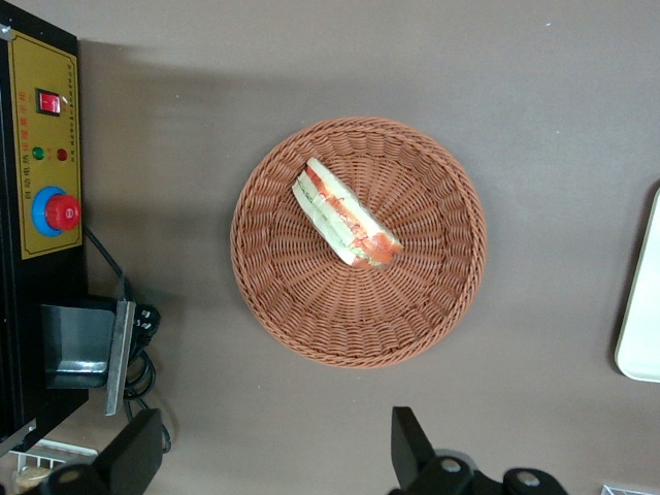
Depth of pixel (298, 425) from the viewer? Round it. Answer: approximately 56 centimeters
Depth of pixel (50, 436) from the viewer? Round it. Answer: approximately 60 centimeters
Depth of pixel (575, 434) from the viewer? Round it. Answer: approximately 54 centimeters
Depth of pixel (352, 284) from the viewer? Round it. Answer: approximately 51 centimeters
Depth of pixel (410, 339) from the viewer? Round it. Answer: approximately 49 centimeters
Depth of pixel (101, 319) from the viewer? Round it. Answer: approximately 48 centimeters
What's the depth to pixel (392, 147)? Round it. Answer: approximately 46 centimeters
